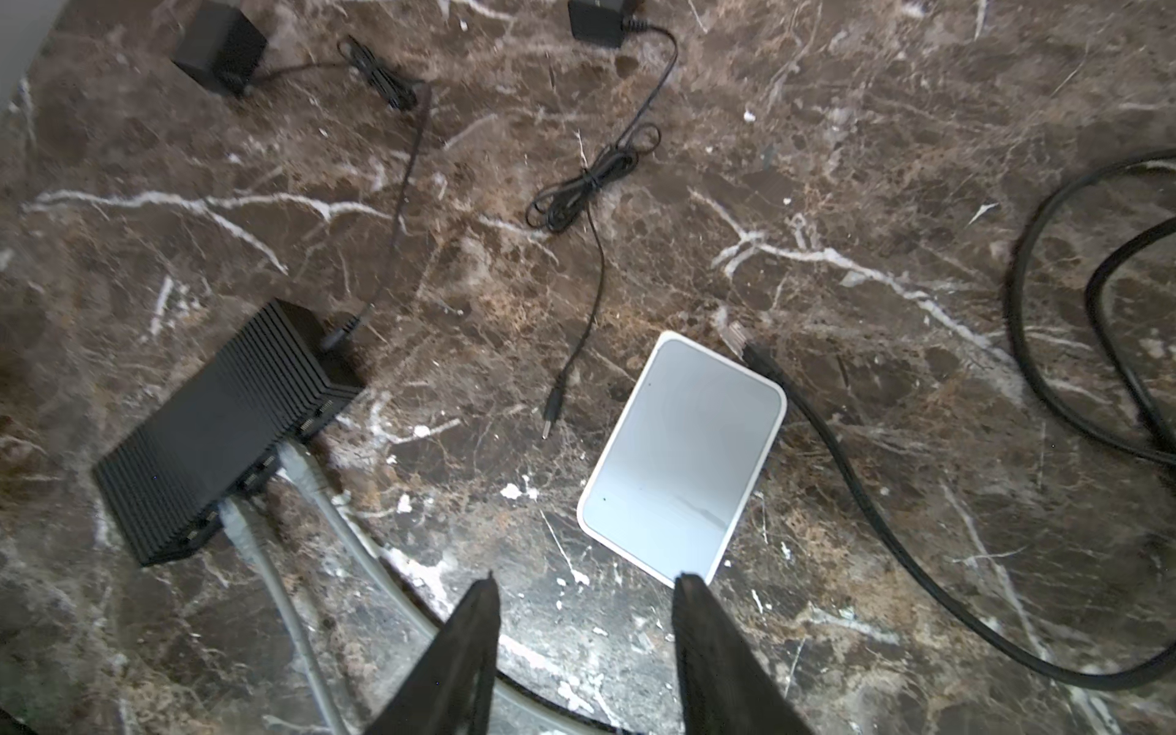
Q1. Suppose the picture is reflected across a vertical line. Would the barrel plug seen at (552,408) then sit to the right or left of the black switch seen at (216,426)?
(a) right
(b) left
A1. (b)

Q2. An instruction says 'move ___ from the black switch seen at (216,426) to reach the barrel plug seen at (552,408)' in the camera's view. Which word would make it wrong, right or left?
(a) left
(b) right
A2. (a)

